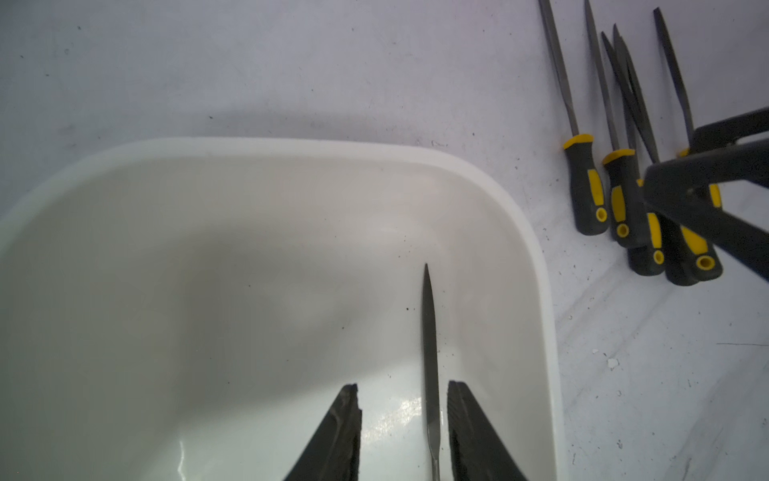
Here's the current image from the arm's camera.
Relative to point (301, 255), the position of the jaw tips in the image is lower.
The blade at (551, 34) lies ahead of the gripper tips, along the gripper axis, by 16.5cm.
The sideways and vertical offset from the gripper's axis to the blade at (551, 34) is 10.7cm right and 12.4cm up.
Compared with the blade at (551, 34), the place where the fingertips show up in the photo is lower.
